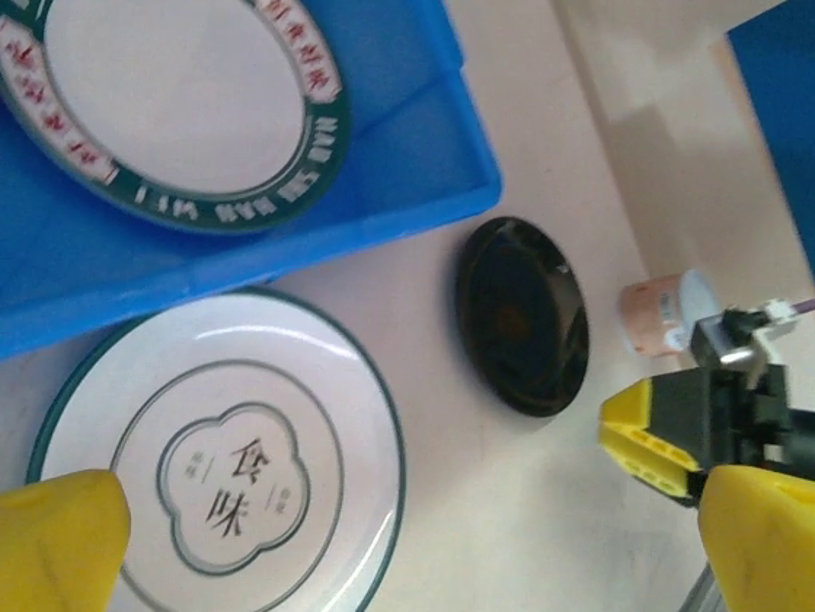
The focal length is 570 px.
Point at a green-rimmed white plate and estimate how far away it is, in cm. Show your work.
Location: (242, 420)
Endpoints: (31, 463), (402, 463)
Apparent span = 402 - 31 = 371 px
Actual span ≈ 17.8 cm
Depth = focal length × actual span / apparent span = 570 × 17.8 / 371 = 27.3 cm
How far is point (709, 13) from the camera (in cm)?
55.4
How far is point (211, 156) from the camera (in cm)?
29.3
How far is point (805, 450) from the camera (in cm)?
31.9
